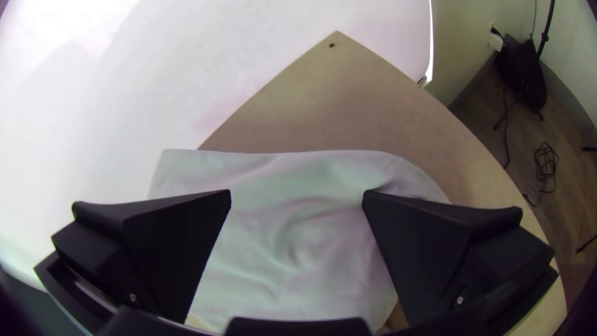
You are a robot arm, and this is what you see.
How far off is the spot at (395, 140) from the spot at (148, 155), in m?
0.305m

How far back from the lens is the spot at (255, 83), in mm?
263mm

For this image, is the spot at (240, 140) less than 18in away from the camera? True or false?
true

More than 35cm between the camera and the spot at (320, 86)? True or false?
false

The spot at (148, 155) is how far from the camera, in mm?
252mm

